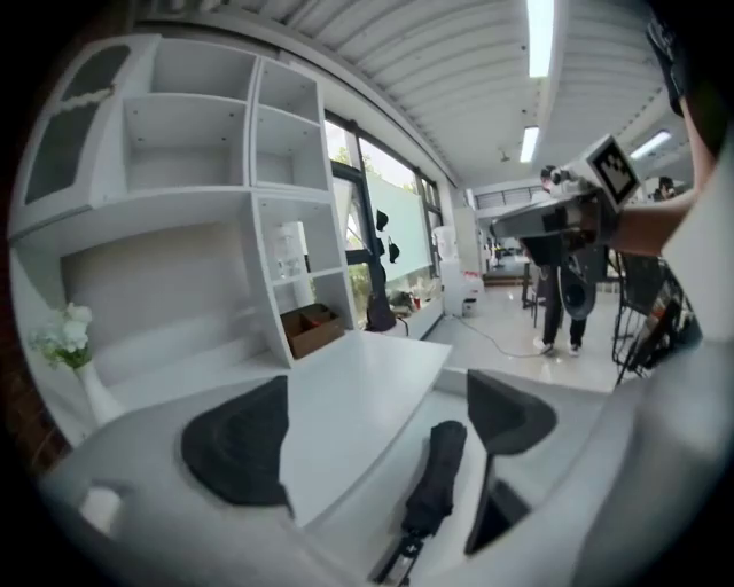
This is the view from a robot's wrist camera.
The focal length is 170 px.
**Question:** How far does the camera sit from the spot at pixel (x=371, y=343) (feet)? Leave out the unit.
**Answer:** 1.8

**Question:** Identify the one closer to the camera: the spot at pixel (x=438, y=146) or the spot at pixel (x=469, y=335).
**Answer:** spot at pixel (x=469, y=335)

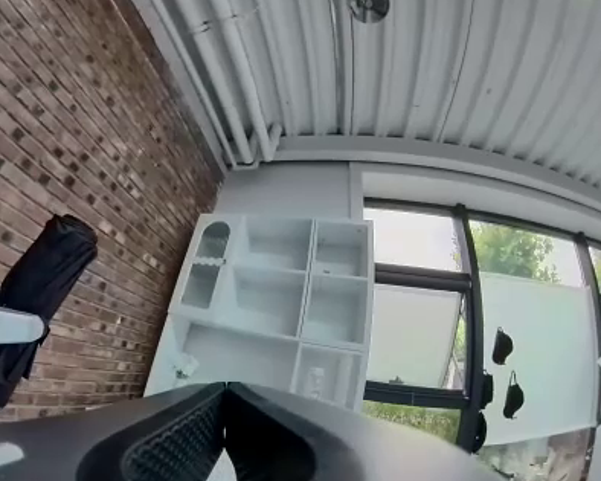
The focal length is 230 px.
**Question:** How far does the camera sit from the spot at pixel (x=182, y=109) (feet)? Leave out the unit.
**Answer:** 4.0

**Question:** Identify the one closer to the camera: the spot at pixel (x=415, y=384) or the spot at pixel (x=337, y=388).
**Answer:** spot at pixel (x=337, y=388)

